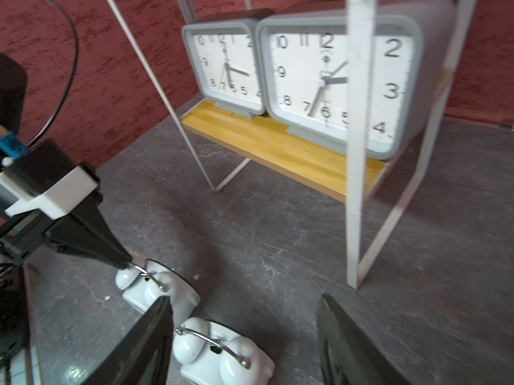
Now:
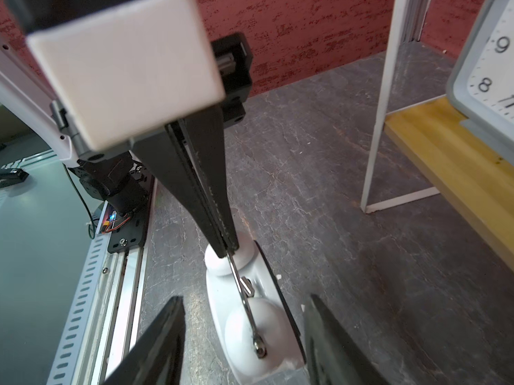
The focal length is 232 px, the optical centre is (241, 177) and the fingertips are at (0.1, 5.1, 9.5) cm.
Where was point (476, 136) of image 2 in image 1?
[222, 109]
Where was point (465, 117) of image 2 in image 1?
[214, 101]
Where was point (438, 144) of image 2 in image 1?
[216, 123]
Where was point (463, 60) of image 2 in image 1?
[197, 74]
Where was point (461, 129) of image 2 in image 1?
[218, 109]
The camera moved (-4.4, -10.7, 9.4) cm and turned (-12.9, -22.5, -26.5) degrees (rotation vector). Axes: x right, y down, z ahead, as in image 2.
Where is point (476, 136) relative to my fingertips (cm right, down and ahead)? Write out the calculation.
In image 1: (222, 109)
Lens distortion: small
Corrected for the turn = (222, 109) rotated by (12.9, 22.5, 26.5) degrees = (369, 62)
Shift in x = 369 - 476 = -107 px
Pixels from centre = 369 - 241 = 128 px
Depth = (focal length * move right - pixels from centre * move ahead) / shift = (232 * (-4.4) - 128 * 9.4) / (-107) = (-1020.8 - 1203.2) / (-107) = -2224 / (-107) = 20.8 cm
Right of the camera ~ 21.1 cm
Down from the camera ~ -3.4 cm
From the fingertips = (right, down, depth) - fingertips = (21.1, -3.4, 20.8) - (0.1, 5.1, 9.5) = (21.0, -8.5, 11.3) cm
Between the fingers? no
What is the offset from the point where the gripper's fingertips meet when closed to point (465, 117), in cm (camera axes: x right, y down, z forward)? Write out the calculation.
In image 1: (214, 101)
Lens distortion: small
Corrected for the turn = (214, 101) rotated by (12.9, 22.5, 26.5) degrees = (365, 49)
Shift in x = 365 - 465 = -100 px
Pixels from centre = 365 - 241 = 124 px
Depth = (focal length * move right - pixels from centre * move ahead) / shift = (232 * (-4.4) - 124 * 9.4) / (-100) = (-1020.8 - 1165.6) / (-100) = -2186.4 / (-100) = 21.9 cm
Right of the camera ~ 21.3 cm
Down from the camera ~ -5.3 cm
From the fingertips = (right, down, depth) - fingertips = (21.3, -5.3, 21.9) - (0.1, 5.1, 9.5) = (21.2, -10.4, 12.4) cm
Between the fingers? no
